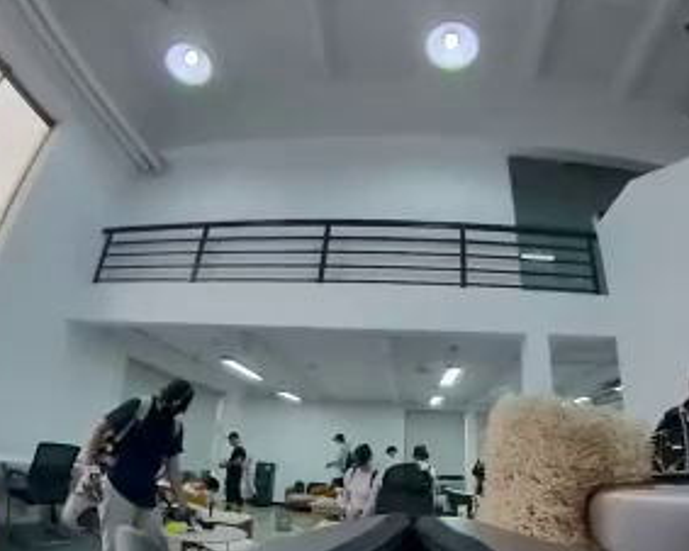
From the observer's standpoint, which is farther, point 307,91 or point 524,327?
point 307,91

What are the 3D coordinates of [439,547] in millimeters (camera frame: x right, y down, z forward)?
(23, 72, 79)

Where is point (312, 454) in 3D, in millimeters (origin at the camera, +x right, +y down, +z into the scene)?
(-673, 3330, 6420)

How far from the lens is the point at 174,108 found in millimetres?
5101

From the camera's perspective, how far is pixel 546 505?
0.103 metres

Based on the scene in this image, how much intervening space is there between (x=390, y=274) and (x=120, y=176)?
401.3cm

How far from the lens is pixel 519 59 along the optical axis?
434.5cm

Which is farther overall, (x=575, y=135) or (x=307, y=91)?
(x=307, y=91)

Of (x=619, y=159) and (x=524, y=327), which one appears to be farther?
(x=619, y=159)

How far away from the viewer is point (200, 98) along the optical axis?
5.091m

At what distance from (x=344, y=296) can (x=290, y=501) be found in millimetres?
4747

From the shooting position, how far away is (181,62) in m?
3.816

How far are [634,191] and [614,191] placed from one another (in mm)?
1580

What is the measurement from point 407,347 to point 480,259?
138.6 cm

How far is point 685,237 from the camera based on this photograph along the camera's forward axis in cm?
211.1

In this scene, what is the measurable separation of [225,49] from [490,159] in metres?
3.690

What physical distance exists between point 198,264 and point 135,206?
1.594 m

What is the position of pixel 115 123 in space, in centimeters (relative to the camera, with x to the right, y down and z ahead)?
(-298.6, -202.4, 447.7)

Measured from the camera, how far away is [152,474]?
71.96 inches

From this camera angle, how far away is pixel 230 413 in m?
6.787

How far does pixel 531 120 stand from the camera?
173.89 inches
